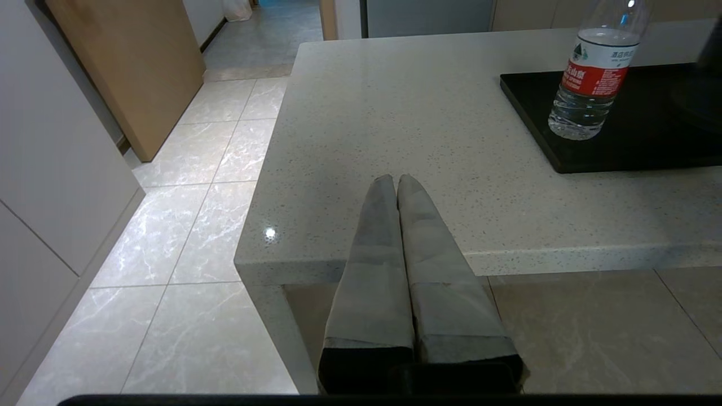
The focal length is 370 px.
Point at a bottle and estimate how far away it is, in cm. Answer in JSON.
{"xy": [612, 27], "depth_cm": 39.5}
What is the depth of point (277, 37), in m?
3.483
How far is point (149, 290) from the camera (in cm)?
139.3
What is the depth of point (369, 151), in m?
0.496
